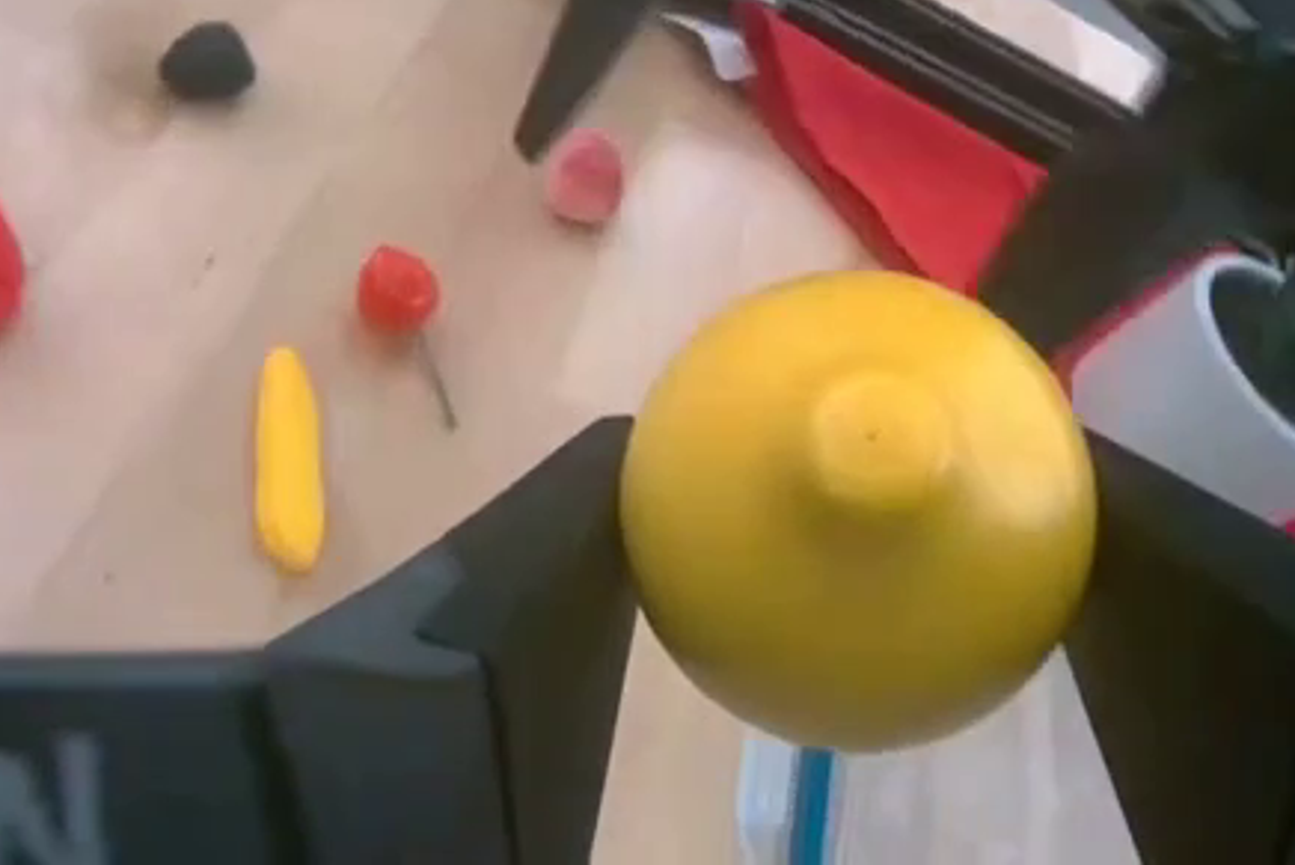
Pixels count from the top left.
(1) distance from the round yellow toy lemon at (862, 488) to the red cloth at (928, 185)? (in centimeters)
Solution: 38.4 centimeters
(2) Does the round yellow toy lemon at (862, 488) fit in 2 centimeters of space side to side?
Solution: No
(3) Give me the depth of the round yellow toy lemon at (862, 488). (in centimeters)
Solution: 7.6 centimeters
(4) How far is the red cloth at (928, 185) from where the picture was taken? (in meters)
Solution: 0.444 meters
